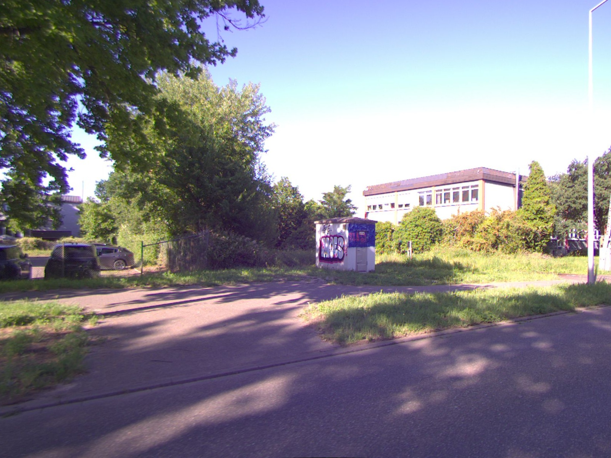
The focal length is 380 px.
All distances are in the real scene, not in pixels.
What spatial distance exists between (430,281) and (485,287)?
2643 millimetres

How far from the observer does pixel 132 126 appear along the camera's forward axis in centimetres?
773

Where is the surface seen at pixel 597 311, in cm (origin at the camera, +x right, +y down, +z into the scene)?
(617, 168, 758)

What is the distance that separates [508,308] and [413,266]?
35.3ft

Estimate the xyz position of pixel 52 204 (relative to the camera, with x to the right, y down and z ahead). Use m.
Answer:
(-36.65, -3.40, 57.21)

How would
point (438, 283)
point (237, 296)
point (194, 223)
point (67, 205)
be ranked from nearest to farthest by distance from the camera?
1. point (237, 296)
2. point (438, 283)
3. point (194, 223)
4. point (67, 205)

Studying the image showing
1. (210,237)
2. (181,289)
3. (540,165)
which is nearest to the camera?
(181,289)

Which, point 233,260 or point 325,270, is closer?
point 325,270

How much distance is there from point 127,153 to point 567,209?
38011 mm

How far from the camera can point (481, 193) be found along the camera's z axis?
122 ft

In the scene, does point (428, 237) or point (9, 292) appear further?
point (428, 237)

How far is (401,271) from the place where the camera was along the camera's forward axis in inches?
589

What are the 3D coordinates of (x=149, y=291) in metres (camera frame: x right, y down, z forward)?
(-3.96, 1.53, 9.88)

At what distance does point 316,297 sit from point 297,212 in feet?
156

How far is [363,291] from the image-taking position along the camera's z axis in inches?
386

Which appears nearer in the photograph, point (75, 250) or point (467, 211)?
point (75, 250)

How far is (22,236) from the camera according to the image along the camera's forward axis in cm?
4983

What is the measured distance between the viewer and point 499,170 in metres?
39.0

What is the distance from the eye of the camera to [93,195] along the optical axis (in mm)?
55109

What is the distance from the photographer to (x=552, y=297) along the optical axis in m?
8.64

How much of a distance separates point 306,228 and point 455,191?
64.8 ft

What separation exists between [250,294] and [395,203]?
40167mm

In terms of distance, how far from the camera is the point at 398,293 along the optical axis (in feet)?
29.7
